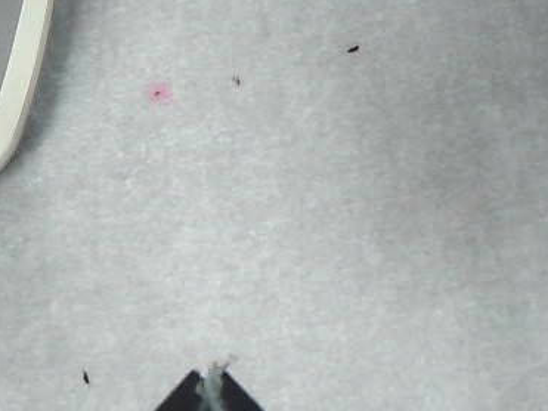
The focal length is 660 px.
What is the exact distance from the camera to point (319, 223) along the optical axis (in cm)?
28.2

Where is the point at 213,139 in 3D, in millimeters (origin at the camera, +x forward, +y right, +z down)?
(296, -27, -29)

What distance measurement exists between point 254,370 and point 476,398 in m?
0.087

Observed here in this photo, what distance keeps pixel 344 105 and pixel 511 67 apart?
0.224 feet

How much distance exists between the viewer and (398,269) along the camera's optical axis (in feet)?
0.902

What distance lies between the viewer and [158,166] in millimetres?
296

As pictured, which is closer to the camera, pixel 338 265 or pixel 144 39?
pixel 338 265

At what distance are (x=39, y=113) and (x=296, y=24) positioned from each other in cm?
12.4

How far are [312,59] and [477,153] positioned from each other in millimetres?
80

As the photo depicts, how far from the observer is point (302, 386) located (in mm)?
269

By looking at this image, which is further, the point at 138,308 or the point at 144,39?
the point at 144,39

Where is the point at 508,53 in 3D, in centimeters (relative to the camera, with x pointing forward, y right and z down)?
(29.0, 9.6, -6.2)

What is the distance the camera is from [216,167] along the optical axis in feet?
0.960

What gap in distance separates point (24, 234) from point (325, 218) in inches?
5.36

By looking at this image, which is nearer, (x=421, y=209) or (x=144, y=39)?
(x=421, y=209)

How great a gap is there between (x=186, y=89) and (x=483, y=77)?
0.126m

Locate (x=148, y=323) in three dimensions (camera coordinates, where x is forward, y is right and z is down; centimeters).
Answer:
(28.1, -5.4, 5.1)

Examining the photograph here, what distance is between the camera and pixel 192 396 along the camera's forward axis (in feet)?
0.367

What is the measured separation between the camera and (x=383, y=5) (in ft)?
0.986

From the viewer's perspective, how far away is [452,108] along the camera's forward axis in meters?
0.287

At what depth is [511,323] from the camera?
266 mm
